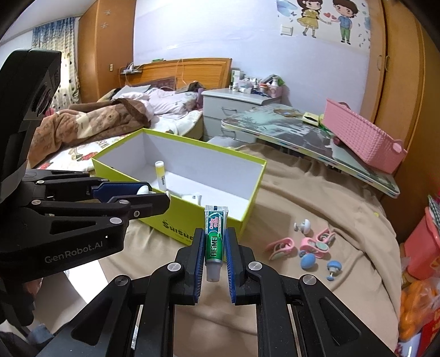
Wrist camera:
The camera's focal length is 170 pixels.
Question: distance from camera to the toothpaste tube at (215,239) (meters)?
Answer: 0.116 meters

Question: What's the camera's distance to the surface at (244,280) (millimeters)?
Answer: 70 millimeters

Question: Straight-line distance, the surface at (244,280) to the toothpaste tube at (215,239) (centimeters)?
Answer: 4.8 centimeters

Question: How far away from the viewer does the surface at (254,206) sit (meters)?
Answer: 0.328 meters

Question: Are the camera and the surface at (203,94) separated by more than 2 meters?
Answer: no

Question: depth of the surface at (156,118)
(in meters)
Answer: 1.112 meters

